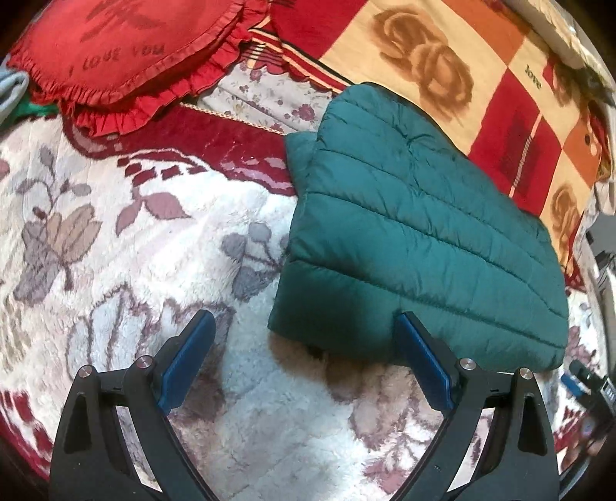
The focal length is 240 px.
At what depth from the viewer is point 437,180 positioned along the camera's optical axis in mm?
168

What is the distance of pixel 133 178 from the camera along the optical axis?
0.661ft

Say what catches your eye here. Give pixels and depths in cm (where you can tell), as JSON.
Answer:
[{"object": "floral blanket", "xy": [154, 239], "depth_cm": 16.1}, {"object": "red frilled heart cushion", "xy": [116, 50]}, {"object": "teal quilted puffer jacket", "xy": [416, 231], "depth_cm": 13.7}]

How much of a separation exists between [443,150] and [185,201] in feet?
0.85

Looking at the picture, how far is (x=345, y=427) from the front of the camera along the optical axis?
120mm

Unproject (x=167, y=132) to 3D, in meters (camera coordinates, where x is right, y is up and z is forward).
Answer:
(-0.182, 0.158, 0.246)

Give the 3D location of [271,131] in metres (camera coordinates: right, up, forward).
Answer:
(-0.047, 0.172, 0.304)

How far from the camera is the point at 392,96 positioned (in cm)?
20.4

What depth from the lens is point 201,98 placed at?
27.6cm

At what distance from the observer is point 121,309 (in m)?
0.12

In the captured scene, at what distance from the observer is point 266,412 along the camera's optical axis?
11.5 centimetres

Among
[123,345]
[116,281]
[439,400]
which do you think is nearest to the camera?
[439,400]

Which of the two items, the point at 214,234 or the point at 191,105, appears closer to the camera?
the point at 214,234

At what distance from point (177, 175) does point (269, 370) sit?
0.20m

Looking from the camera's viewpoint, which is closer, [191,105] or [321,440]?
[321,440]

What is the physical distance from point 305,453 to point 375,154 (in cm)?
21.0

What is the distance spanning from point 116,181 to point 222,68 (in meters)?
0.21

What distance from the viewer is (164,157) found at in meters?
0.23
